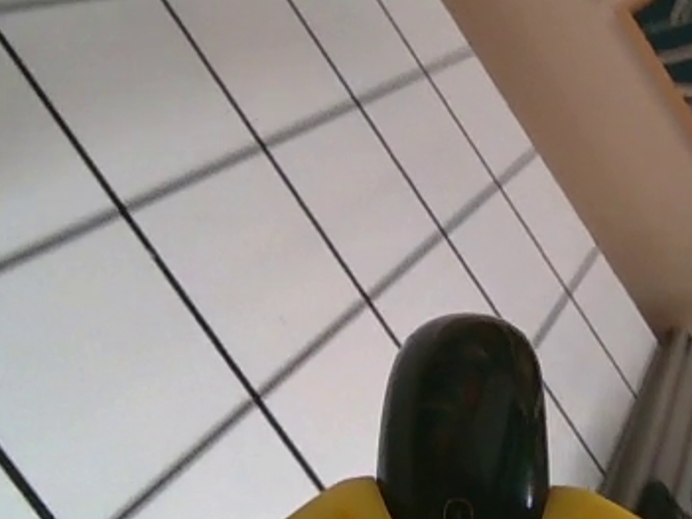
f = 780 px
| farther from lens, the spot at pixel (190, 64) or the spot at pixel (657, 271) | the spot at pixel (657, 271) |
| farther from lens, the spot at pixel (77, 476) or the spot at pixel (243, 129) | the spot at pixel (243, 129) |
| farther from lens, the spot at pixel (328, 79) or the spot at pixel (485, 56) | the spot at pixel (485, 56) |
| the spot at pixel (377, 190) observed depth | 47.7 centimeters |
